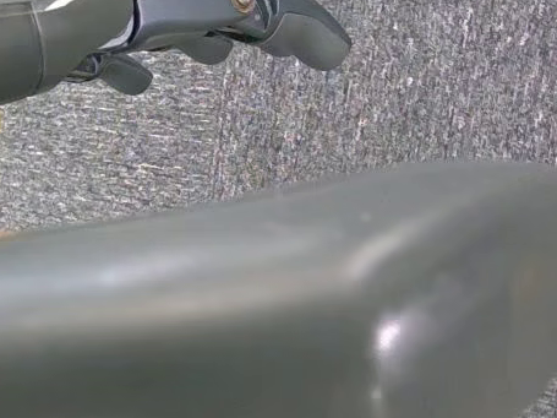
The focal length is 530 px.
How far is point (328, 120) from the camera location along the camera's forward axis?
1.767 feet

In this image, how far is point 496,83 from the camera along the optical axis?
0.51 meters

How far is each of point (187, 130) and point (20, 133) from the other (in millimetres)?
230

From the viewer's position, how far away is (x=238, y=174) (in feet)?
1.83

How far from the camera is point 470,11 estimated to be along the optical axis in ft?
1.68

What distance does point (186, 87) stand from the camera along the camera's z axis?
57.2 cm

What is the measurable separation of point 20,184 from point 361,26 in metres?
0.44

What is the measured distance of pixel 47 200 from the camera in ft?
2.02

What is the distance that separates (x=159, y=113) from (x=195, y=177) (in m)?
0.09

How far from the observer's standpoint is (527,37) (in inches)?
19.81

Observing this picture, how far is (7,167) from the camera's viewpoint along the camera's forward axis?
0.63m

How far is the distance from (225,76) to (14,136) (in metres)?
0.29

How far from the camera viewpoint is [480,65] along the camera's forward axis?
0.51 m

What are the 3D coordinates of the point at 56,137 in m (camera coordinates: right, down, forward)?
(-0.269, -0.086, 0.612)

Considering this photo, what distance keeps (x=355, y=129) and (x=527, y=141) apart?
5.99 inches

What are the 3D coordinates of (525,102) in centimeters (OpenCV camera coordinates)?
(22.2, -9.7, 50.3)

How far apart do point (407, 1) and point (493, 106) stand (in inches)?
5.14

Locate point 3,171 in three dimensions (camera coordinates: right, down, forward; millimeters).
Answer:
(-350, -48, 632)
